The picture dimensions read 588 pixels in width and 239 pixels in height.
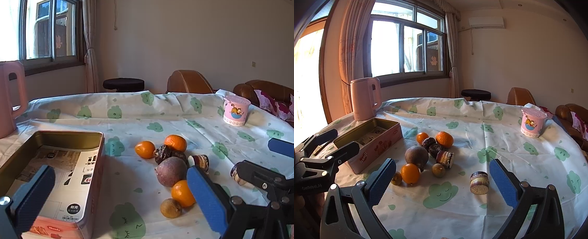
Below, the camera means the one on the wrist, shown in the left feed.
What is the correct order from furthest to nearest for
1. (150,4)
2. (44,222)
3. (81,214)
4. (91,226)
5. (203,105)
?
(150,4)
(203,105)
(81,214)
(91,226)
(44,222)

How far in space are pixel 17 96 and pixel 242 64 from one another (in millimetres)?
3238

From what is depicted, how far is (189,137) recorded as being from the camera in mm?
391

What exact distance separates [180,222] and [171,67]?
2.572 metres

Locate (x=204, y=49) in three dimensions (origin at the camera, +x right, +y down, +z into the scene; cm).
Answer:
(100.0, -114.2, 237.0)

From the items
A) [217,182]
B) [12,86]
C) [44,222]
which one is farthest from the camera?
[12,86]

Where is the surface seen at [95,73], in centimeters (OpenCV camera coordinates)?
(-78.5, -71.8, 233.8)

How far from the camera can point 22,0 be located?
83.5 cm

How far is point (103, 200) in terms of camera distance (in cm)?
20.0

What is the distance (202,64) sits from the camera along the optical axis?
245.9cm

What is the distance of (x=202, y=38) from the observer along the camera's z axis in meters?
2.302

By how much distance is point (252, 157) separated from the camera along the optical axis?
315 millimetres

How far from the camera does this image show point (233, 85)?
2.532 meters

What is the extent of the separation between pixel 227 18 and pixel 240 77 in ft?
3.478

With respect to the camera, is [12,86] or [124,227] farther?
[12,86]

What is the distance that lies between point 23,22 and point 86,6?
1.168 m

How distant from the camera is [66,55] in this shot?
186.7 cm

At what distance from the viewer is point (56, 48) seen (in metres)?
1.574

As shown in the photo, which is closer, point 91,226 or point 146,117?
point 91,226

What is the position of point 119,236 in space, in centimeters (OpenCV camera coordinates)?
(-2.6, 13.6, 14.7)

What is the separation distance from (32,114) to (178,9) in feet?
8.737

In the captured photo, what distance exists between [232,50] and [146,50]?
1.512 metres

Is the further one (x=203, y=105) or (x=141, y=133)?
(x=203, y=105)
